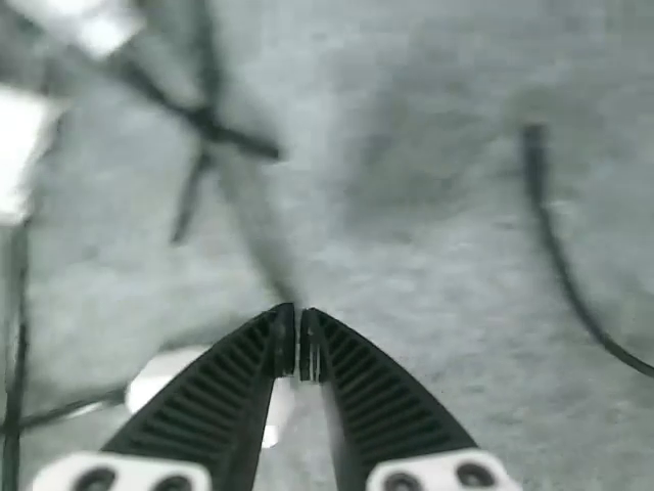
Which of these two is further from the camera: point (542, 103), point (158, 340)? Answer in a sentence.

Comparing how far point (542, 103) and point (158, 340) are from the camera, the farther is point (158, 340).

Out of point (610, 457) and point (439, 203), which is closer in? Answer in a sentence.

Point (610, 457) and point (439, 203) differ in depth, and the closer of them is point (439, 203).

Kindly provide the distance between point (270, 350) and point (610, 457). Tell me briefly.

Straight-line distance, point (270, 350) to point (610, 457): 15.7 cm.

